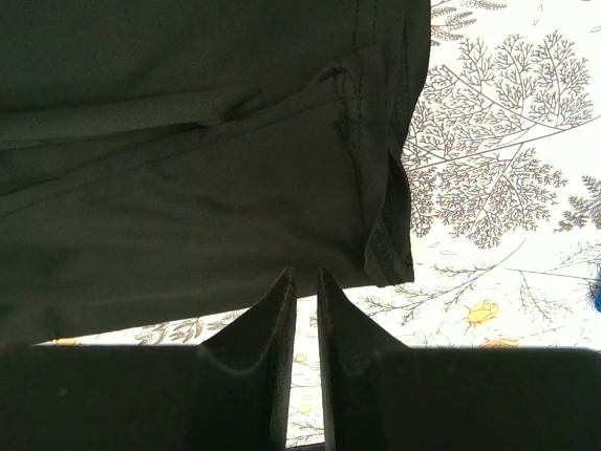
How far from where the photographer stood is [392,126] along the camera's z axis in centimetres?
17.5

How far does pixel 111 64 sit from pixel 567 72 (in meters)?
0.193

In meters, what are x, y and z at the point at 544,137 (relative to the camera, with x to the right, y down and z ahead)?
(0.113, -0.040, 0.186)

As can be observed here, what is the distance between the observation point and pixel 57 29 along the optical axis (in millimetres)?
166

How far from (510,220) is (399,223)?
0.064m

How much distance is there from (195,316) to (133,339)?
2.05 inches

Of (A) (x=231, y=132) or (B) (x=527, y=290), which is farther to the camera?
(B) (x=527, y=290)

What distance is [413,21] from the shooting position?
162 millimetres

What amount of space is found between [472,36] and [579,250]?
13.3 cm

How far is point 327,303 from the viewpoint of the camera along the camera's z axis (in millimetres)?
109

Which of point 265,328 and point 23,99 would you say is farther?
point 23,99

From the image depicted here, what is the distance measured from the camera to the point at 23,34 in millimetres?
167

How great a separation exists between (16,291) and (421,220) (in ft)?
0.713

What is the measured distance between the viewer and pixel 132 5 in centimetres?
16.1

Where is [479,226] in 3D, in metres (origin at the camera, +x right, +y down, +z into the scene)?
(0.094, 0.000, 0.212)

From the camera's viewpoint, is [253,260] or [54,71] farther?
[253,260]

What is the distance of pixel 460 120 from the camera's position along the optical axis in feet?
0.599

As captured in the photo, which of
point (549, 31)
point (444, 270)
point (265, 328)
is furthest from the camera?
point (444, 270)

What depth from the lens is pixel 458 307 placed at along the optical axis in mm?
243

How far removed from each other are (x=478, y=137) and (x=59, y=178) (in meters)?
0.198

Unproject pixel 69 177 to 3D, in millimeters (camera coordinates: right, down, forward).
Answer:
(-109, -23, 196)

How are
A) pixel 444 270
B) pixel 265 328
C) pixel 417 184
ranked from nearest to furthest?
pixel 265 328 < pixel 417 184 < pixel 444 270

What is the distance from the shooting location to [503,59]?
168 millimetres
